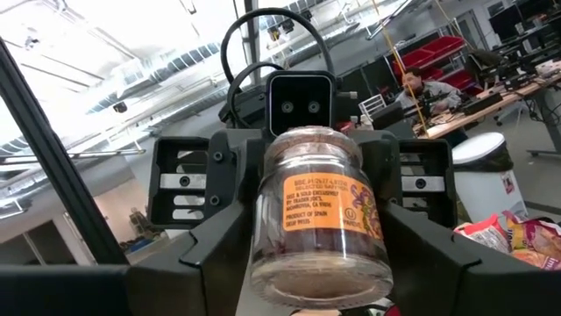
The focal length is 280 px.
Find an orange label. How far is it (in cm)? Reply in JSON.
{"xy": [328, 201], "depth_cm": 7.7}
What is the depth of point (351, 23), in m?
4.544
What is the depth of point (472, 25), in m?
4.400
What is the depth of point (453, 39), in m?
4.226
